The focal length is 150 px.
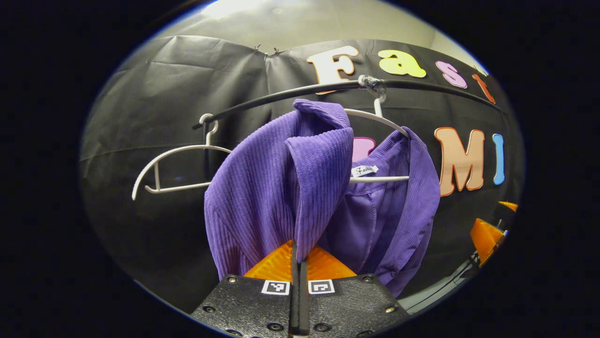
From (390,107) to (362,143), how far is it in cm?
21.0

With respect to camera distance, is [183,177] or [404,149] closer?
[404,149]

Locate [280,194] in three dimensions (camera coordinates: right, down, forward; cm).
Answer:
(-1.7, 2.0, 12.3)

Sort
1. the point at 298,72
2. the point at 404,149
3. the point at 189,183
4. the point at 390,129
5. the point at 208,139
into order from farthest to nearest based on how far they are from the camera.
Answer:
1. the point at 298,72
2. the point at 390,129
3. the point at 189,183
4. the point at 208,139
5. the point at 404,149

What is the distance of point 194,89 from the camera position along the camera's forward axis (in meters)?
0.353

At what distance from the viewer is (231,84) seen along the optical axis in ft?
1.638

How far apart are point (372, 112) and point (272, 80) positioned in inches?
23.10

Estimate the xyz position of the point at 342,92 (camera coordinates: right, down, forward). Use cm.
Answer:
(18.2, -39.1, 54.0)

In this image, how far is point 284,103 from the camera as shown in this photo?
0.667 metres

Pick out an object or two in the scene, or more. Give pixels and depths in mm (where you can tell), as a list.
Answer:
- black rail [290,91]: 221 mm
- empty white hanger [173,159]
- purple corduroy jacket [263,188]: 125 mm

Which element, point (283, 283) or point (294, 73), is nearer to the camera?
point (283, 283)

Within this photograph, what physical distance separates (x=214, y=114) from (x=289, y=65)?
2.266ft

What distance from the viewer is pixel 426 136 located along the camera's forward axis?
40.2cm

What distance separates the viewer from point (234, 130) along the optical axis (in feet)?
1.722

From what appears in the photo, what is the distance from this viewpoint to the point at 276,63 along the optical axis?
704 millimetres

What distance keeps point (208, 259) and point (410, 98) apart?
3.370 ft

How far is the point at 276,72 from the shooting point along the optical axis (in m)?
0.698

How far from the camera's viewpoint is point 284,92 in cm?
22.5
